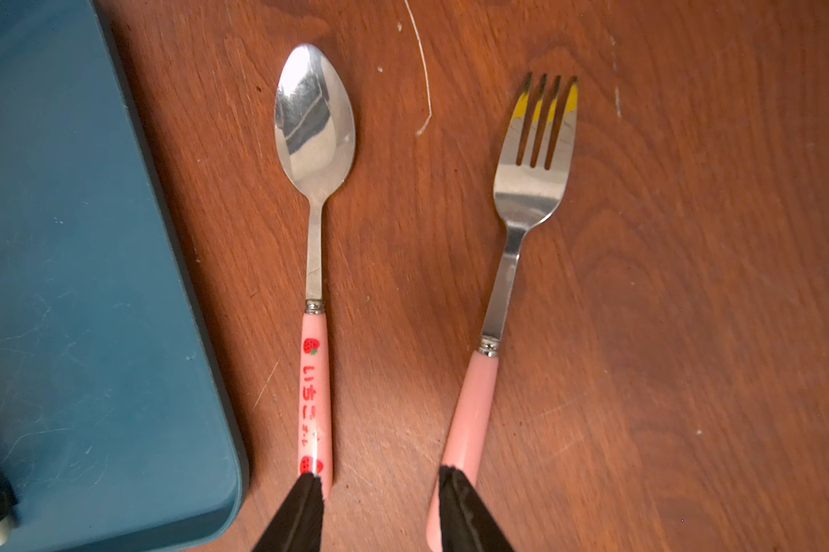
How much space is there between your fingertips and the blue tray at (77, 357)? 18.2 cm from the fingertips.
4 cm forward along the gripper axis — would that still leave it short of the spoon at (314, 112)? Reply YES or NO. YES
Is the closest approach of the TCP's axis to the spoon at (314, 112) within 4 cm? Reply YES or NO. NO
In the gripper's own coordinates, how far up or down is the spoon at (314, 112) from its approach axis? You'd move 8.9 cm up.
